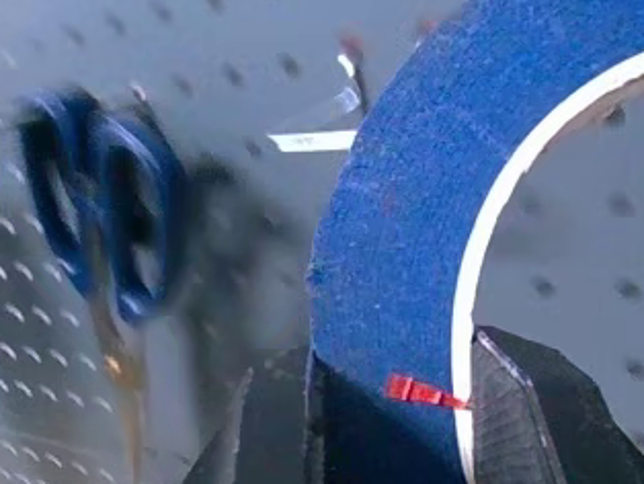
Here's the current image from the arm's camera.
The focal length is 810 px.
[INFO] lens-to-pixel (501, 476) distance: 8.3 centimeters
[INFO] measured distance pixel (501, 476) to pixel (316, 433): 2.0 centimeters
[INFO] front-most of pixel (441, 132), pixel (316, 433): Pixel (316, 433)
[INFO] depth at pixel (503, 128): 10.4 centimeters
[INFO] distance camera to pixel (341, 21): 25.0 centimeters
[INFO] estimated depth of pixel (511, 35): 10.5 centimeters
